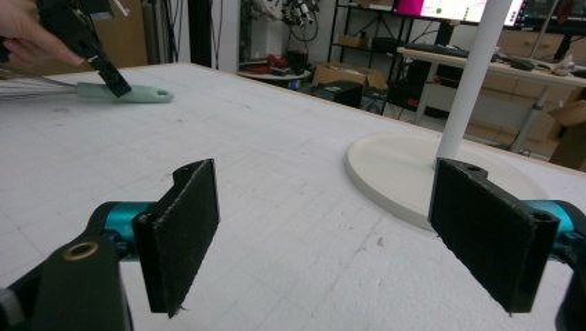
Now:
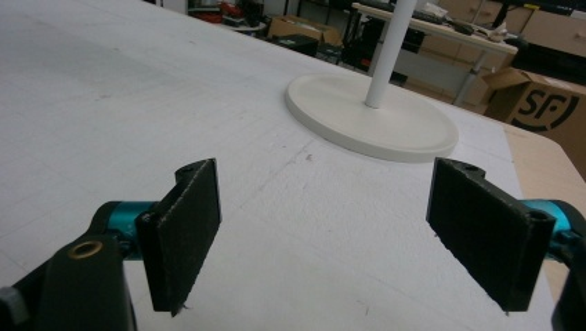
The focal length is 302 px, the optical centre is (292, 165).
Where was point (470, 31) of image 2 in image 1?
[530, 66]
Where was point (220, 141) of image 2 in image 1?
[283, 224]
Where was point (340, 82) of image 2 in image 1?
[401, 142]
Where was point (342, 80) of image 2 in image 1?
[402, 140]
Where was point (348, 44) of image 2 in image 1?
[393, 85]
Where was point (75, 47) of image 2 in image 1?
[144, 121]
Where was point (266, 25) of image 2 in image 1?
[310, 72]
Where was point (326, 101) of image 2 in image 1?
[390, 168]
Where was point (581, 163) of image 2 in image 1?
out of view
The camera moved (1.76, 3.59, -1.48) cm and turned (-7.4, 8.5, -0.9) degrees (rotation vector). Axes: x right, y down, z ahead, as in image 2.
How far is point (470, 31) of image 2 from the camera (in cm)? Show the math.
Match in image 1: (530, 66)
Lens distortion: small
Without the rotation = (530, 66) rotated by (7.4, -8.5, 0.9) degrees = (475, 36)
Shift in x = 475 - 470 = 5 px, too small to triangulate
Estimated depth: about 140.1 cm
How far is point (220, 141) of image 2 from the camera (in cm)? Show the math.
Match in image 1: (283, 224)
Lens distortion: small
Without the rotation = (283, 224) rotated by (7.4, -8.5, 0.9) degrees = (237, 184)
Shift in y = 184 - 141 = 43 px
Pixels from centre = 184 - 165 = 19 px
Depth = (focal length * move down - pixels from centre * move ahead) / shift = (302 * 3.59 - 19 * (-1.48)) / 43 = (1084.18 - (-28.12)) / 43 = 1112.3 / 43 = 25.9 cm
